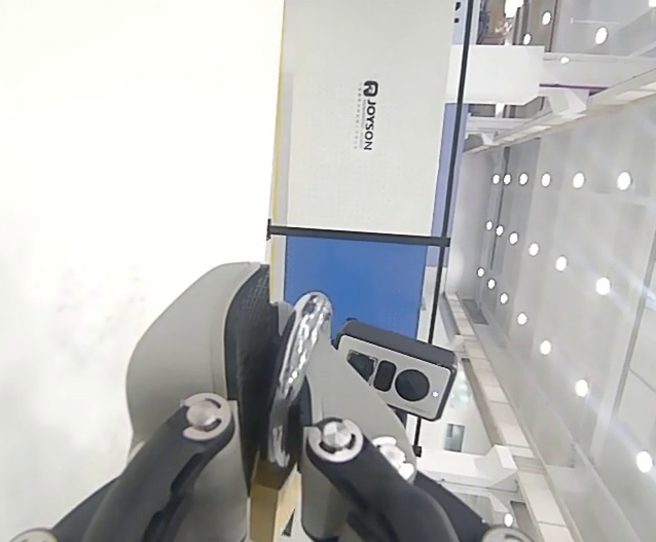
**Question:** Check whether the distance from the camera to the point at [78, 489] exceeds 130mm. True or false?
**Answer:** True.

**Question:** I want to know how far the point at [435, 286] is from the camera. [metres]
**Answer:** About 3.165m.

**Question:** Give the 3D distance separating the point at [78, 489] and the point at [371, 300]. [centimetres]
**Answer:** About 296.7cm.

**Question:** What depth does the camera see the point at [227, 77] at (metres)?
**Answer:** About 0.470m.

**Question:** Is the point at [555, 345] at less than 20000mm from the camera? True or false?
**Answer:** True.

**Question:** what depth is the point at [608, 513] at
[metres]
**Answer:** About 6.620m.

